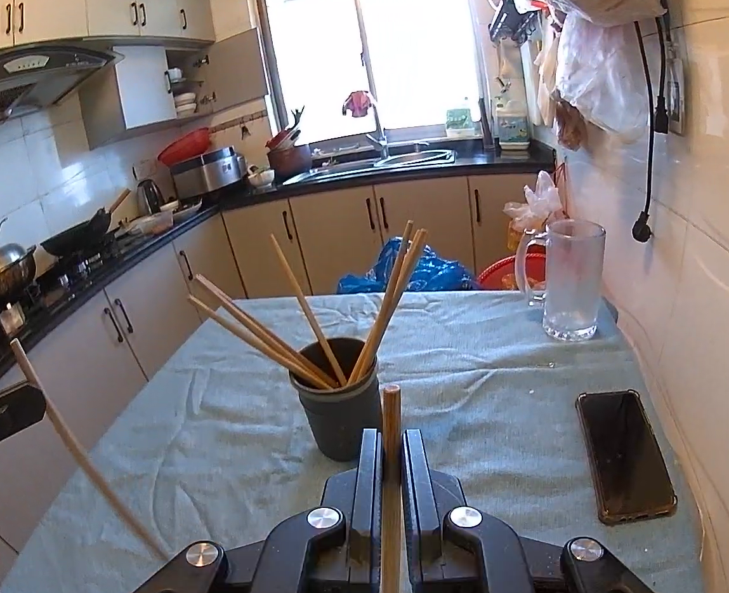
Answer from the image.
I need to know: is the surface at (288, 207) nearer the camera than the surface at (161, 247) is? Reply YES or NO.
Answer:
NO.
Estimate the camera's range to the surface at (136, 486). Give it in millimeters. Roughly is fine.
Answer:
366
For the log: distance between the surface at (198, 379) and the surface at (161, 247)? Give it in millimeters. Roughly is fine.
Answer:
1010
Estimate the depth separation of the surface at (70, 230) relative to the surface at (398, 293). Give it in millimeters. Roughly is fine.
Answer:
819
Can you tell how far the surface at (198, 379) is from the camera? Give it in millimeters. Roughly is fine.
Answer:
549
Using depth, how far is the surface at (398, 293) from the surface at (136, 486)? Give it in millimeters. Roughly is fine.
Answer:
378
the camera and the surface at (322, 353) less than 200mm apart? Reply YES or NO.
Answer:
NO.
